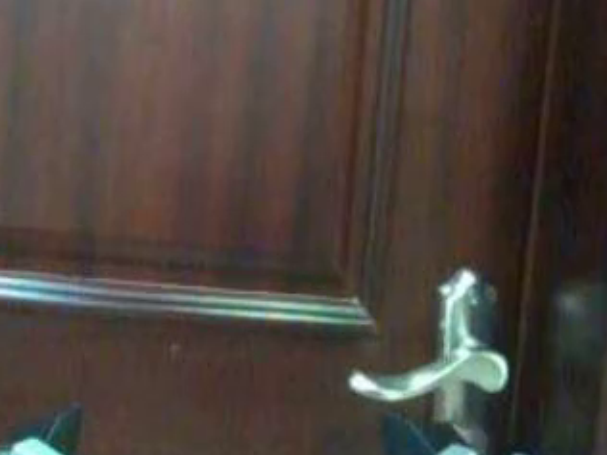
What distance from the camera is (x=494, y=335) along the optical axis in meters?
0.525

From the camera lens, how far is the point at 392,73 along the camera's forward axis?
49.8 cm

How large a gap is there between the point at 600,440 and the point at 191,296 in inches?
11.48

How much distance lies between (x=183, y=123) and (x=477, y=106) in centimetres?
22.9

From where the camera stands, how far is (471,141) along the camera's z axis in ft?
1.687

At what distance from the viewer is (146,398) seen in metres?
0.486

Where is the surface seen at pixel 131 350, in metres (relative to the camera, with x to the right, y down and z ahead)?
(-0.136, 0.073, 0.479)

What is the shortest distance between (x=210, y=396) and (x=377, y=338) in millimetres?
138

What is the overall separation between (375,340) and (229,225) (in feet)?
0.447

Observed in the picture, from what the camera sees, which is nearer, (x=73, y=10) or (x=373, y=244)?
(x=73, y=10)

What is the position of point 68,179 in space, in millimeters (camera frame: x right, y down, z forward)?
(-181, -28, 459)

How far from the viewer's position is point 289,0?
18.85 inches

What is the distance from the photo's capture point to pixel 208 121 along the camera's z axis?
0.476 m

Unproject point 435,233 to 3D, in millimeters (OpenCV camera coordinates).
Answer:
(101, 3, 516)

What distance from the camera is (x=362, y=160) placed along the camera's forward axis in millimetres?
501

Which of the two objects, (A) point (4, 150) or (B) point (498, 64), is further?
(B) point (498, 64)

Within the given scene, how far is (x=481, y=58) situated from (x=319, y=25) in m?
0.127

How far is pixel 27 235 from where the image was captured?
1.497 ft

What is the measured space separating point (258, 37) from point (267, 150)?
65mm

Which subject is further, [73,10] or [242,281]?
[242,281]

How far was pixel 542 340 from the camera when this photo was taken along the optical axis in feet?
1.654
